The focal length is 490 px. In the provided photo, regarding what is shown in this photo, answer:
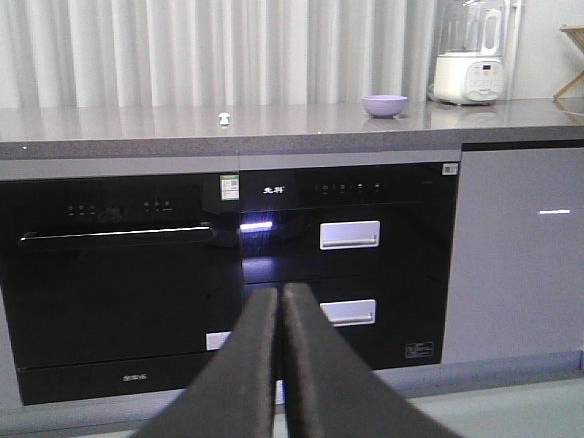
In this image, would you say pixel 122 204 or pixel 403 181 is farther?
pixel 403 181

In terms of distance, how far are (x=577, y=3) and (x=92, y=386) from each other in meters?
2.024

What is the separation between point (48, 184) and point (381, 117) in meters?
0.914

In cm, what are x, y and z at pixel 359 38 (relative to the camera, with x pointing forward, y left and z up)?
(178.3, -24.6, 65.7)

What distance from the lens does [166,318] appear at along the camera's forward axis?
4.274ft

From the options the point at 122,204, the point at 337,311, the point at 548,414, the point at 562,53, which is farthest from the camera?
the point at 562,53

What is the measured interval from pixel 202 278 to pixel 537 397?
3.621ft

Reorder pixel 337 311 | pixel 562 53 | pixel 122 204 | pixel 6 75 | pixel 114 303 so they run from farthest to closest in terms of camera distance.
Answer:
pixel 562 53 > pixel 6 75 > pixel 337 311 > pixel 114 303 > pixel 122 204

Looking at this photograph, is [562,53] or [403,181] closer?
[403,181]

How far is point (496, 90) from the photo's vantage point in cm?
167.5

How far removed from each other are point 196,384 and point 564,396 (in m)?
1.812

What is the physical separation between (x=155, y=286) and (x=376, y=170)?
0.634 metres

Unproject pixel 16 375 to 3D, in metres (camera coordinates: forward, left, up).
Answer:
(1.282, 0.707, -0.401)

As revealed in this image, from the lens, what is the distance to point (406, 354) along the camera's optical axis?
149.2cm

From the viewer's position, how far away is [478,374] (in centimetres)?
159.3

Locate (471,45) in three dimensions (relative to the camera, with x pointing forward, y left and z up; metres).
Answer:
(1.656, -0.599, 0.581)

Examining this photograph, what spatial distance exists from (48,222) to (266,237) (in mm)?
520

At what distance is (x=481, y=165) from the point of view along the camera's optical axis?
1315 millimetres

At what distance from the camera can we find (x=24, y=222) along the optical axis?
114.1 centimetres

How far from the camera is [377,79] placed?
1854 mm

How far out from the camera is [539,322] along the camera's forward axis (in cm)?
154.8

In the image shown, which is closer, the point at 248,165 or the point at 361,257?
the point at 248,165

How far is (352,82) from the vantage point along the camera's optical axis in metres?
1.849
